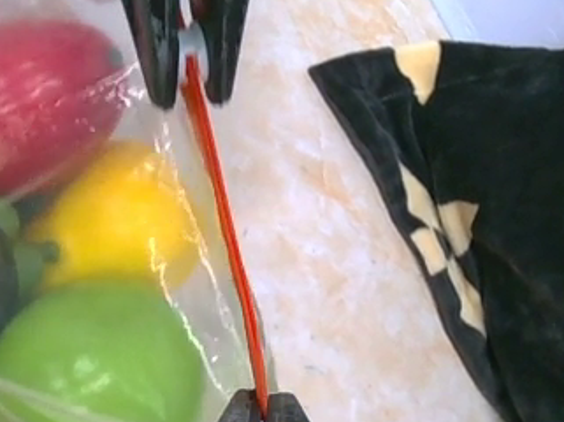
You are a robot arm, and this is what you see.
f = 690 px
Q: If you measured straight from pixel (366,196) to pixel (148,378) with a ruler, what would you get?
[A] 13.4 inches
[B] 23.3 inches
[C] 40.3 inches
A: [A] 13.4 inches
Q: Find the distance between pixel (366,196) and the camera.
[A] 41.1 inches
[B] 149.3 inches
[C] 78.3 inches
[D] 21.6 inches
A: [D] 21.6 inches
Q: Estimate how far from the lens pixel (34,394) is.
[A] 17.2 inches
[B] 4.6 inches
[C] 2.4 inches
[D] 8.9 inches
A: [D] 8.9 inches
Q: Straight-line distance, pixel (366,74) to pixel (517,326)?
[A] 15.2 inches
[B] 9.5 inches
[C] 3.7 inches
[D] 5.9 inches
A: [B] 9.5 inches
